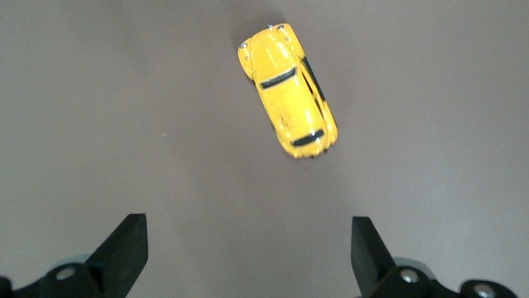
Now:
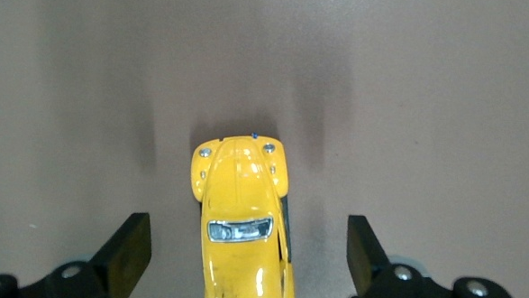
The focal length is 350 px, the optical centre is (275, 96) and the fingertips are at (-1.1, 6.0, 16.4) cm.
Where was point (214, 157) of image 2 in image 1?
[250, 46]
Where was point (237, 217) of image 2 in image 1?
[275, 73]
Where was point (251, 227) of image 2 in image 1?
[285, 75]
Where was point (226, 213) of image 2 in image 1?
[268, 74]
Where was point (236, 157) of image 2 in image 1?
[263, 42]
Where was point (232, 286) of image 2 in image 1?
[285, 111]
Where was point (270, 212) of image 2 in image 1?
[294, 64]
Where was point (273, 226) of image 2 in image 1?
[298, 69]
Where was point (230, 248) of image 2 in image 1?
[276, 89]
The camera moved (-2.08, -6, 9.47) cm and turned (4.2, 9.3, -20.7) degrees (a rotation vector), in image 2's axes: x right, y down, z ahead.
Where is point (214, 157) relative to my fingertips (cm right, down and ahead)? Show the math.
Same point in image 1: (250, 46)
Lens distortion: small
Without the rotation = (250, 46) rotated by (-4.2, -9.3, 20.7) degrees = (209, 55)
Disparity in y = 55 - 157 = -102 px
Pixels from centre = 55 - 96 = -41 px
Depth = (focal length * move down - pixels from centre * move ahead) / disparity = (350 * (-6) - (-41) * 9.47) / (-102) = (-2100 - (-388.27)) / (-102) = -1711.73 / (-102) = 16.8 cm
Right of the camera = (x - centre x) * depth / focal length = (214 - 275) * 16.8 / 350 = -2.9 cm
Down from the camera = (y - centre y) * depth / focal length = (157 - 96) * 16.8 / 350 = 2.9 cm
From the fingertips = (right, down, depth) - fingertips = (-2.9, 2.9, 16.8) - (-1.1, 6.0, 16.4) = (-1.8, -3.1, 0.4) cm
Is that point where the fingertips would close? no
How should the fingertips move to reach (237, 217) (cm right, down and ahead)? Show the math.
Same point in image 1: (275, 73)
Lens distortion: small
Without the rotation = (275, 73) rotated by (-4.2, -9.3, 20.7) degrees = (223, 89)
Disparity in y = 89 - 217 = -128 px
Pixels from centre = 89 - 96 = -7 px
Depth = (focal length * move down - pixels from centre * move ahead) / disparity = (350 * (-6) - (-7) * 9.47) / (-128) = (-2100 - (-66.29)) / (-128) = -2033.71 / (-128) = 15.9 cm
Right of the camera = (x - centre x) * depth / focal length = (237 - 275) * 15.9 / 350 = -1.7 cm
Down from the camera = (y - centre y) * depth / focal length = (217 - 96) * 15.9 / 350 = 5.5 cm
From the fingertips = (right, down, depth) - fingertips = (-1.7, 5.5, 15.9) - (-1.1, 6.0, 16.4) = (-0.6, -0.5, -0.5) cm
Is that point where the fingertips would close? yes
